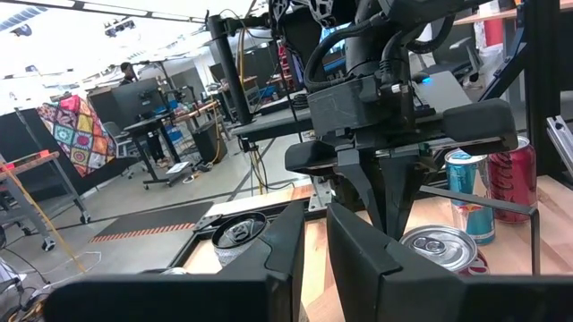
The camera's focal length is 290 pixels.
Would the red can at [510, 165] survive a crop that discards the right half of the image?
no
Is the blue can at [466, 166] closer to the left or right edge of the photo?
right
Suppose the cola can at [439, 241] and a cup placed at the exact middle of the image trade positions. Which way does the cola can at [439, 241] travel, right or left?
left
Is the gripper's left side, from the camera's view, the side facing the red can at [510, 165]?
no
Does the blue can at [466, 166] come after or before the image centre in a right-to-left scan?
before
